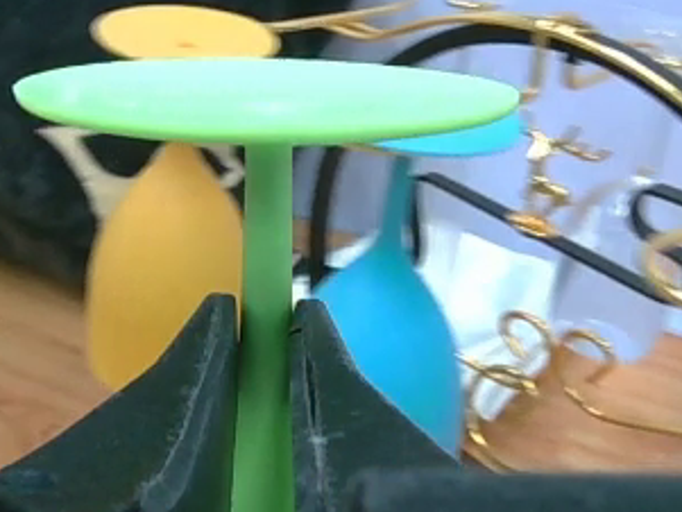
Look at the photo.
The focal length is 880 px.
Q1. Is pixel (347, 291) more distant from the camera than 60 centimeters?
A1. No

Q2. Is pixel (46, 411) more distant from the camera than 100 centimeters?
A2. No

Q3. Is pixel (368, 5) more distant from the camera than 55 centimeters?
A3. Yes

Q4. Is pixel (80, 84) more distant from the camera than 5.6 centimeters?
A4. Yes

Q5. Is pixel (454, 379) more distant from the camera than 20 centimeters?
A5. Yes

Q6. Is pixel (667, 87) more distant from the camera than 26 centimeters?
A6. Yes

